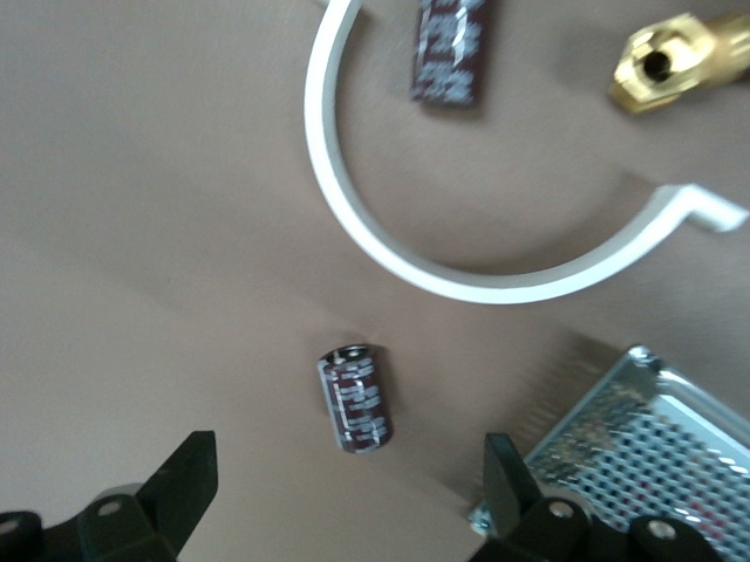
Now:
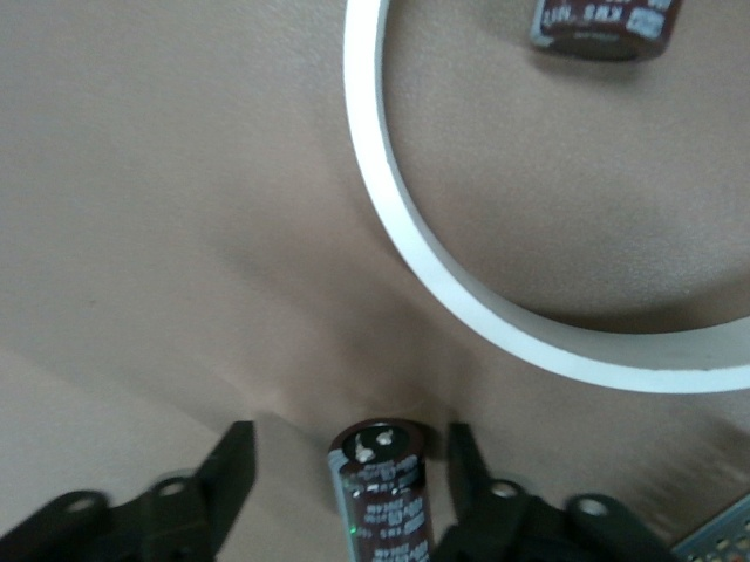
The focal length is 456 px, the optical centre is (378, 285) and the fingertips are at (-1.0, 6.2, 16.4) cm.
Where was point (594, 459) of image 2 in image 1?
[497, 364]
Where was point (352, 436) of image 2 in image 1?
[333, 353]
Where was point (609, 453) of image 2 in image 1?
[506, 359]
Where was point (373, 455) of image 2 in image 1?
[344, 360]
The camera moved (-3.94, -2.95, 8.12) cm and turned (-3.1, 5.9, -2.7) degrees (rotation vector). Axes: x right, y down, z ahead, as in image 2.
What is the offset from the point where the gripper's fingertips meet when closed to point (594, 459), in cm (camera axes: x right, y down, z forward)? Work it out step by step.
Match in image 1: (497, 364)
Lens distortion: small
Without the rotation = (497, 364) rotated by (3.1, -5.9, 2.7) degrees = (444, 342)
Parallax in x = 444 - 594 = -150 px
Pixels from centre = 444 - 378 = 66 px
Depth = (focal length × move right - pixels from centre × move ahead) / parallax = (456 × (-3.94) - 66 × 8.12) / (-150) = (-1796.64 - 535.92) / (-150) = -2332.56 / (-150) = 15.6 cm
Right of the camera = (x - centre x) × depth / focal length = (594 - 378) × 15.6 / 456 = 7.4 cm
Down from the camera = (y - centre y) × depth / focal length = (459 - 285) × 15.6 / 456 = 6.0 cm
From the fingertips = (right, down, depth) - fingertips = (7.4, 6.0, 15.6) - (-1.0, 6.2, 16.4) = (8.4, -0.2, -0.8) cm
Is that point where the fingertips would close? no
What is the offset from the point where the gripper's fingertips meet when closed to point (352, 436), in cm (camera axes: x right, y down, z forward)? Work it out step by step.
Match in image 1: (333, 353)
Lens distortion: small
Without the rotation = (333, 353) rotated by (3.1, -5.9, 2.7) degrees = (283, 326)
Parallax in y = 326 - 436 = -110 px
Pixels from centre = 326 - 285 = 41 px
Depth = (focal length × move down - pixels from centre × move ahead) / parallax = (456 × (-2.95) - 41 × 8.12) / (-110) = (-1345.2 - 332.92) / (-110) = -1678.12 / (-110) = 15.3 cm
Right of the camera = (x - centre x) × depth / focal length = (352 - 378) × 15.3 / 456 = -0.9 cm
Down from the camera = (y - centre y) × depth / focal length = (436 - 285) × 15.3 / 456 = 5.1 cm
From the fingertips = (right, down, depth) - fingertips = (-0.9, 5.1, 15.3) - (-1.0, 6.2, 16.4) = (0.1, -1.1, -1.1) cm
Is that point where the fingertips would close? maybe
